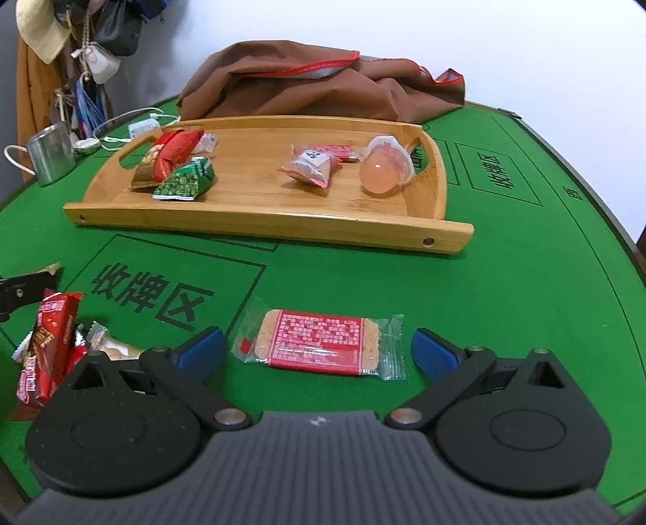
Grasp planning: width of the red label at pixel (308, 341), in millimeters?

46 mm or so.

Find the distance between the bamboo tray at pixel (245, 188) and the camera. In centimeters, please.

Maybe 26.5 cm.

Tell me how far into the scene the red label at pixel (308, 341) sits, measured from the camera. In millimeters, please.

Maybe 150 mm.

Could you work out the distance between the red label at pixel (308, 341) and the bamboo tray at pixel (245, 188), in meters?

That's roughly 0.167 m.

